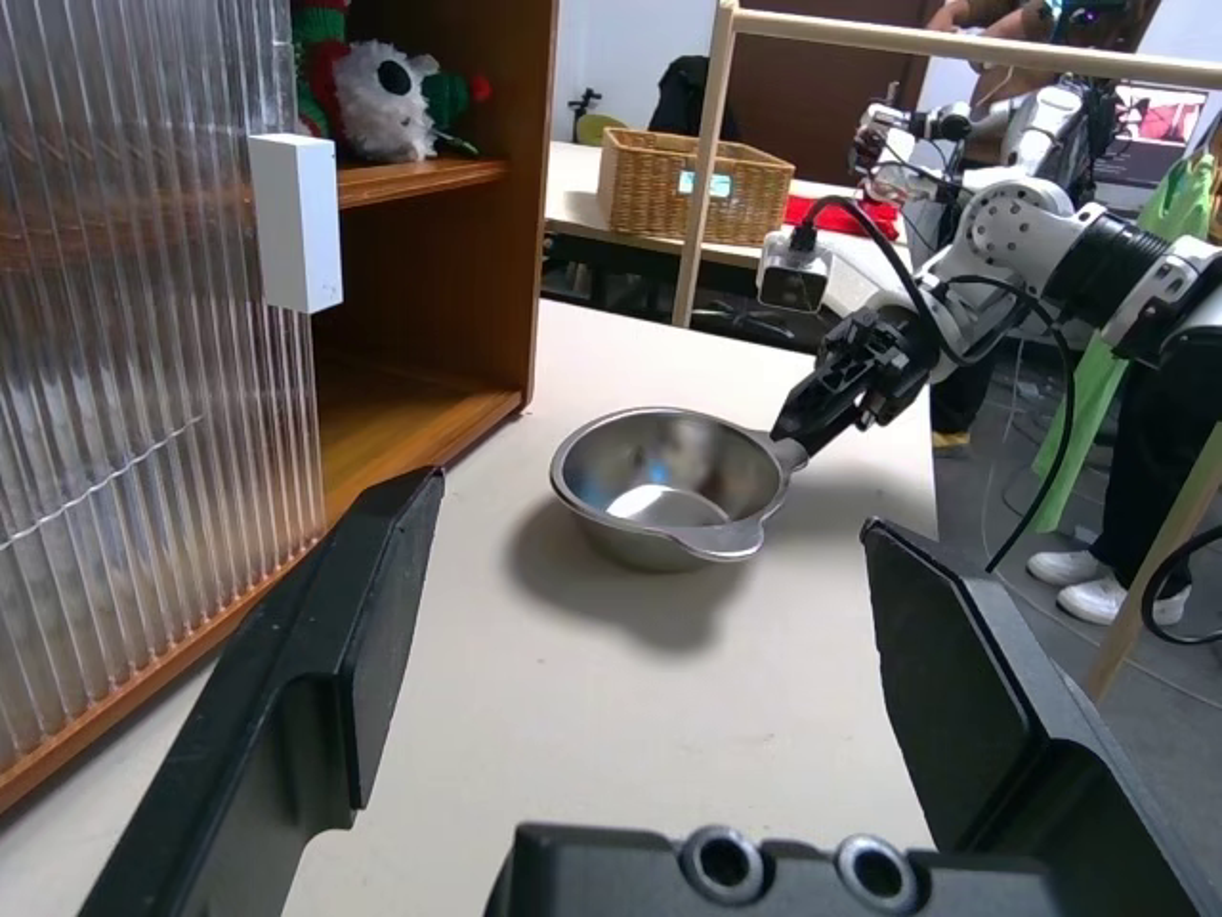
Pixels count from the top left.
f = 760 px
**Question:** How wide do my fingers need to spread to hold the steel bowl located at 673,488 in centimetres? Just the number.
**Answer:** 11.2

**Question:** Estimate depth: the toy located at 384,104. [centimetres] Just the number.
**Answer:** 36.0

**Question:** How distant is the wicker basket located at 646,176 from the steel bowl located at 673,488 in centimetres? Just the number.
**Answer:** 87.0

